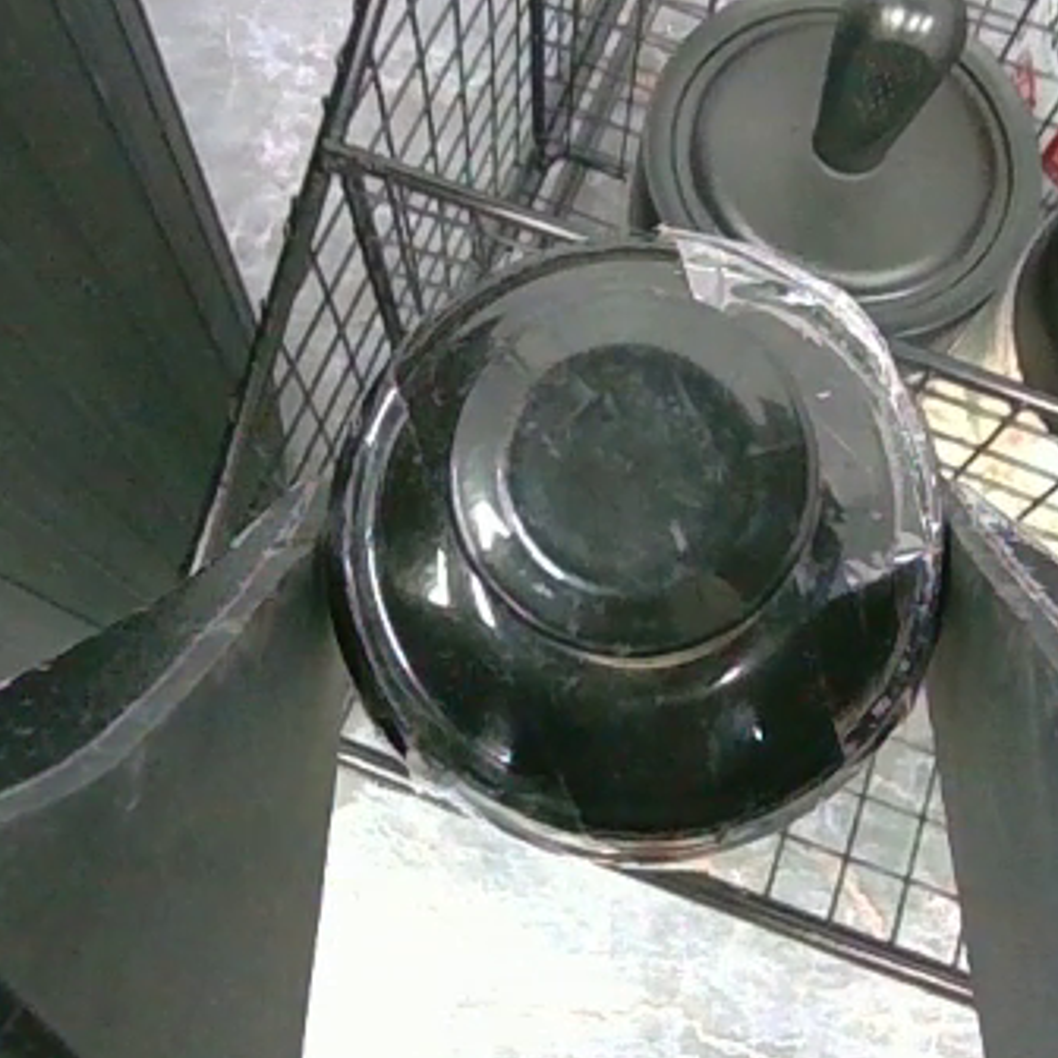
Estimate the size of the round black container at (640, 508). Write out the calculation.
Real size ≈ 5.6 cm
Edge pixels: (639, 240), (639, 861)
Size in pixels = 861 - 240 = 621 px
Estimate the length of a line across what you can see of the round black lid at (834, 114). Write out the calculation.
Real size ≈ 6.0 cm
Edge pixels: (685, 43), (1040, 213)
Size in pixels = √((1040 - 685)² + (213 - 43)²) = 394 px
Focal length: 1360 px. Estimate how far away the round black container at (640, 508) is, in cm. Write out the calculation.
Depth = focal length × real size / size in pixels = 1360 × 5.6 / 621 = 12.3 cm
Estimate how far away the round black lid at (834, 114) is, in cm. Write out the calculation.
Depth = focal length × real size / size in pixels = 1360 × 6.0 / 394 = 20.7 cm
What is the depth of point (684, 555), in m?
0.113
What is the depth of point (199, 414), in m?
0.232
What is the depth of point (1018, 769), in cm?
10.6
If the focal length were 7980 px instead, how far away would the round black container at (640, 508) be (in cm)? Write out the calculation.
Depth = focal length × real size / size in pixels = 7980 × 5.6 / 621 = 72.0 cm
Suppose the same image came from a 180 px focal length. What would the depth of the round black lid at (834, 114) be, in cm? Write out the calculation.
Depth = focal length × real size / size in pixels = 180 × 6.0 / 394 = 2.7 cm
